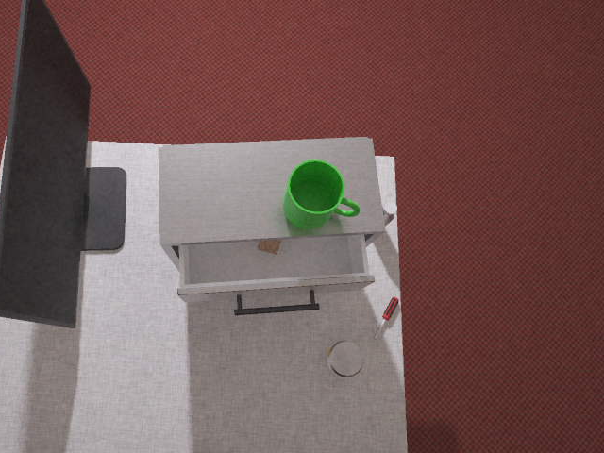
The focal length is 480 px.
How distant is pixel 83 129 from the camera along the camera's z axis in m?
1.116

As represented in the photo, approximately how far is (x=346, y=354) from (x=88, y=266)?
2.180ft

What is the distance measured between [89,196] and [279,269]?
0.584 metres

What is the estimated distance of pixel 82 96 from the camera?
3.655ft

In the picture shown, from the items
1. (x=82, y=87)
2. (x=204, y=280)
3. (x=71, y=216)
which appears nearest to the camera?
(x=204, y=280)

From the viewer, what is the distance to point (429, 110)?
93.86 inches

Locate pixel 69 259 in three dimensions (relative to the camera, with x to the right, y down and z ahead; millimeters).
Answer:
(-502, 70, 999)

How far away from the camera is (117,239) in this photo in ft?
3.818

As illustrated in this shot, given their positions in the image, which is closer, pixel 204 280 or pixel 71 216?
pixel 204 280

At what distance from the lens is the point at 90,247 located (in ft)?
3.771

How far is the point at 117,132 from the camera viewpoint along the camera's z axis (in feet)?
7.055

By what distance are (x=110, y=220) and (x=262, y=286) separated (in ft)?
1.876

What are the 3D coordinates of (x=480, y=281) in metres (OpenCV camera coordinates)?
(0.792, 0.246, 2.187)

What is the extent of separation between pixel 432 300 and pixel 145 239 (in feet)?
4.548

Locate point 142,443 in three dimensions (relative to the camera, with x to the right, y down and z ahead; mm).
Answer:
(-361, 492, 1063)

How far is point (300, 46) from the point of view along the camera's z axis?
2389mm

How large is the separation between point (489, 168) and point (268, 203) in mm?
1808

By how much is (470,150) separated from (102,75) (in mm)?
1795

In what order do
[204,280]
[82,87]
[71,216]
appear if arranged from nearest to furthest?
[204,280]
[71,216]
[82,87]

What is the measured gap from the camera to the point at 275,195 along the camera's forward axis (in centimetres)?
82.3

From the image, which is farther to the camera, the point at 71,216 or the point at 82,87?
the point at 82,87

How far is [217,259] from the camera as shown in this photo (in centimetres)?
91.1
